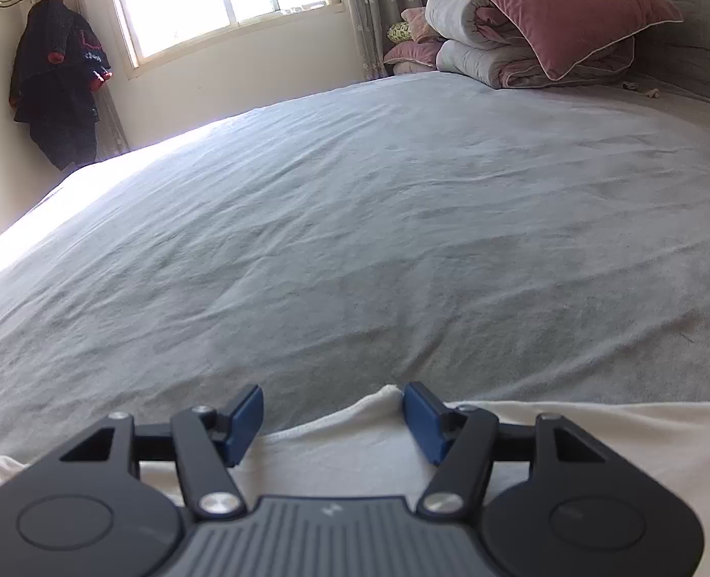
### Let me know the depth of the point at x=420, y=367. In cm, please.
17

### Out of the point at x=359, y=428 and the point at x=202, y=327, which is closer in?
point at x=359, y=428

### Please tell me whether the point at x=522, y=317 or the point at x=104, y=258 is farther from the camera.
point at x=104, y=258

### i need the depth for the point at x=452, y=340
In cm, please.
18

